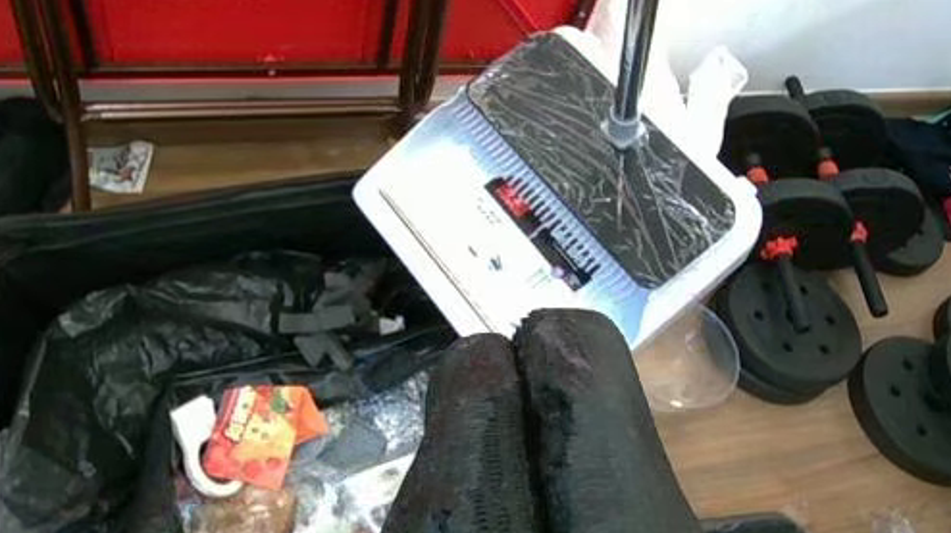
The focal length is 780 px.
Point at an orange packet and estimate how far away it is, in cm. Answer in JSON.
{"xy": [251, 420], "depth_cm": 70.3}
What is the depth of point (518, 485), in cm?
7.0
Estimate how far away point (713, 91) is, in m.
0.985
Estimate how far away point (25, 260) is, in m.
0.628
